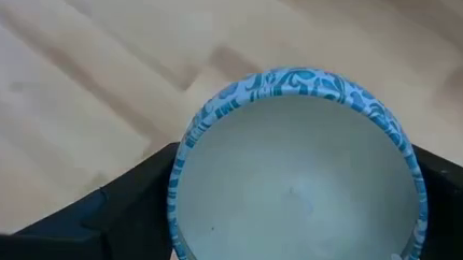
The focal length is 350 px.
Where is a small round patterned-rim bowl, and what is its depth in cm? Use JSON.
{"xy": [296, 183], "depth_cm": 9.0}
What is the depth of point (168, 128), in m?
0.25
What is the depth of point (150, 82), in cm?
24.6
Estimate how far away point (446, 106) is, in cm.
22.6
